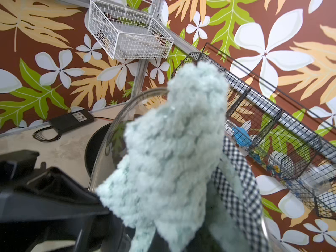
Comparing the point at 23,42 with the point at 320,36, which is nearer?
the point at 320,36

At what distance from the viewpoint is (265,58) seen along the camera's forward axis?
433 millimetres

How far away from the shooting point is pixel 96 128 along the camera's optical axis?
629mm

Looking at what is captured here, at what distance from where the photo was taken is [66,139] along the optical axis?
0.550 metres

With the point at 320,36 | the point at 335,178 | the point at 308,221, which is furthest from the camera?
the point at 308,221

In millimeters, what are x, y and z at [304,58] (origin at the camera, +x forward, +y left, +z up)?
(377, -382, 177)

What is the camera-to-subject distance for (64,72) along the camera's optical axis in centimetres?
53.5

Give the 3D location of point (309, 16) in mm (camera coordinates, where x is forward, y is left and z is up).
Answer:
(348, -367, 264)

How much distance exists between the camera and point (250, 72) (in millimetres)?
472

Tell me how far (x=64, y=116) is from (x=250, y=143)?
692 millimetres

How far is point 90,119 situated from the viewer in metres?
0.621

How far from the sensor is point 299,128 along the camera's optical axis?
0.406m

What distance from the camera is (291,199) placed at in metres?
0.511

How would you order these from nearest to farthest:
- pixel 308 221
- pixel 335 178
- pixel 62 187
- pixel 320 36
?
pixel 62 187
pixel 320 36
pixel 335 178
pixel 308 221

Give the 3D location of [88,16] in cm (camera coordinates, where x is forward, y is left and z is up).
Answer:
(47.6, 26.0, 33.6)

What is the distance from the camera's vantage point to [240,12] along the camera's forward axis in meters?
0.441

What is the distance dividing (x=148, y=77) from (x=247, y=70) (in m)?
0.502

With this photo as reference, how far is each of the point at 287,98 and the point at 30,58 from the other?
796mm

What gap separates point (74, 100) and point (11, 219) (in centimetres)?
63.1

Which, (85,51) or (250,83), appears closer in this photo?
(250,83)

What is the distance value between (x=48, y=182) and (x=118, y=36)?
383 mm

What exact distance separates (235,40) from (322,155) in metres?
0.435

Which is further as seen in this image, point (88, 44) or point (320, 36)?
point (88, 44)
